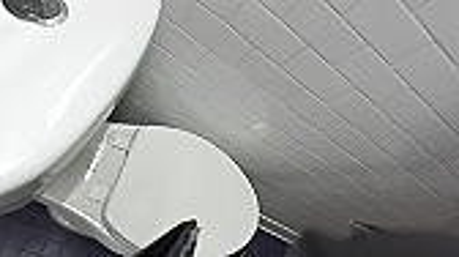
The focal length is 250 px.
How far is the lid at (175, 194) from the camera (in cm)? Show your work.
Actual size: about 40.9 cm
Edges: (124, 172), (254, 229)
Size in the image = sqrt((254 - 124)^2 + (229 - 172)^2) = 142 px
Distance = focal length * actual size / size in the image = 250 * 40.9 / 142 = 72.0 cm
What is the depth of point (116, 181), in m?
0.630
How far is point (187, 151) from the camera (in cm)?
76.2
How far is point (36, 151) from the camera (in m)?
0.208
